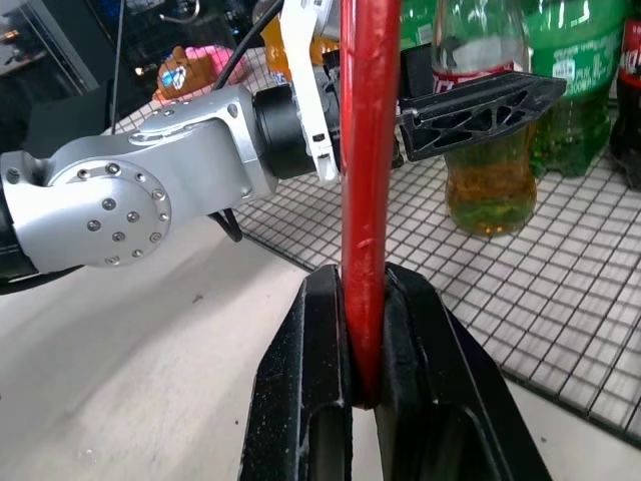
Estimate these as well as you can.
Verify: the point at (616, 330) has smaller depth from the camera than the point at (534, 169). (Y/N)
Y
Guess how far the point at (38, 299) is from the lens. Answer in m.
~0.368 m
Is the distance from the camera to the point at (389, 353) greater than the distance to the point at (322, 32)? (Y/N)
N
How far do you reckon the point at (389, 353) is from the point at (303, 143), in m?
~0.145 m
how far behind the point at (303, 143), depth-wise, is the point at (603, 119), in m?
~0.043 m
